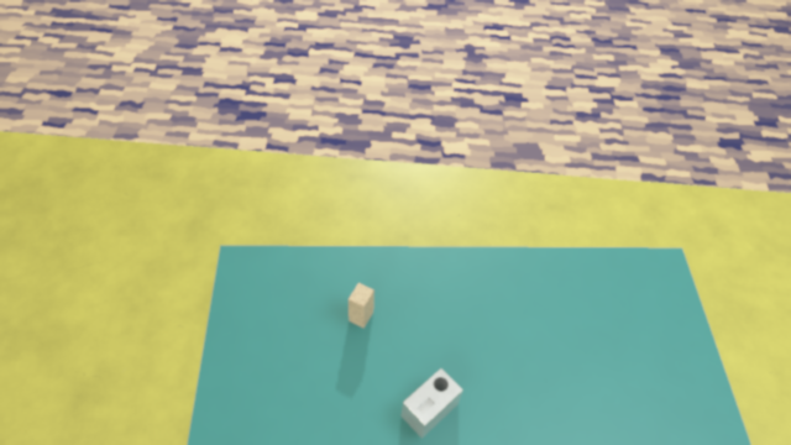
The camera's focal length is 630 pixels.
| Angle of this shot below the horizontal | 54° |
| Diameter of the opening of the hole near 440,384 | 0.018 meters |
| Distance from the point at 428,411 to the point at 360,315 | 0.155 meters |
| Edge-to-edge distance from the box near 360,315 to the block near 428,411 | 0.120 meters |
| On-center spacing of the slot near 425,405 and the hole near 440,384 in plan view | 0.032 meters |
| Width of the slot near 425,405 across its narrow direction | 0.010 meters |
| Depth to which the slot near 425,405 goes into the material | 0.004 meters |
